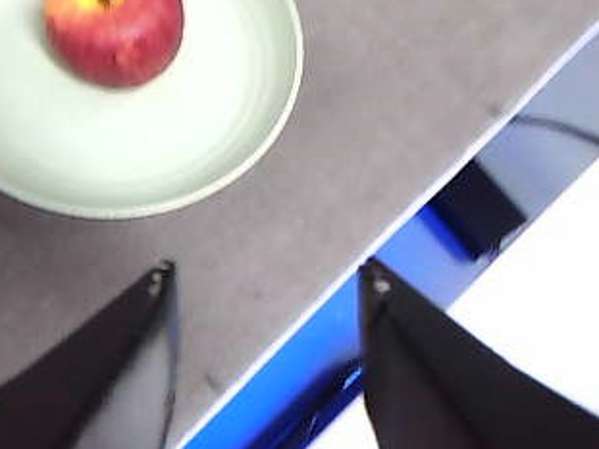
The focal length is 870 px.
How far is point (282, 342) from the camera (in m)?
0.43
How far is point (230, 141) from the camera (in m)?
0.45
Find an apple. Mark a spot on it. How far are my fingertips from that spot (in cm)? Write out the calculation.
Where the fingertips would meet: pixel (267, 289), depth ≈ 13.3 cm
Apple: pixel (114, 24), depth ≈ 42.1 cm
Ahead = object depth - fingertip depth = 42.1 - 13.3 = 28.8 cm
Right of the fingertips ≈ -7.4 cm
Down from the fingertips ≈ -7.0 cm
Straight-line distance = √(ahead² + right² + down²) = √(28.8² + (-7.4)² + (-7.0)²) = 30.5 cm
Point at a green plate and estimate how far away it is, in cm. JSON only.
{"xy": [68, 145], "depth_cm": 44.7}
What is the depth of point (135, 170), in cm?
44.5
